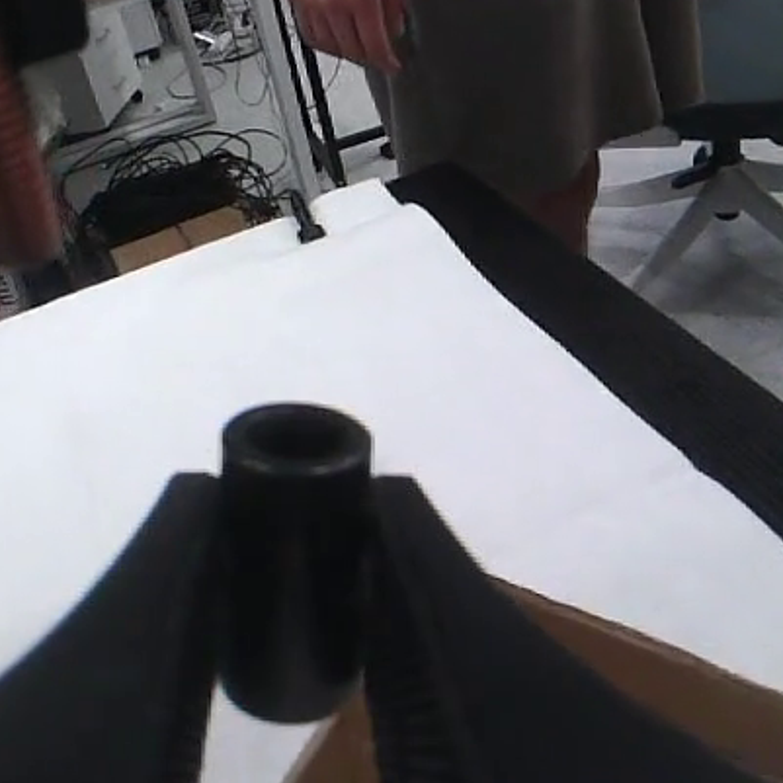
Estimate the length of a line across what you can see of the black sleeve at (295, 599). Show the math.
True size ~ 3.7 cm
Opposite edges: (295, 403), (295, 723)
Size in the image = 723 - 403 = 320 px
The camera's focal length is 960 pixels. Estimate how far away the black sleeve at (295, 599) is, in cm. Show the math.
Depth = focal length * true size / size in the image = 960 * 3.7 / 320 = 11.1 cm
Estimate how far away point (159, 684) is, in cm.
7.3
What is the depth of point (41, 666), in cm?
7.5
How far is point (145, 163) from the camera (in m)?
2.878
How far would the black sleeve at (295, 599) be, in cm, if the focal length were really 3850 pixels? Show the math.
Depth = focal length * true size / size in the image = 3850 * 3.7 / 320 = 44.5 cm
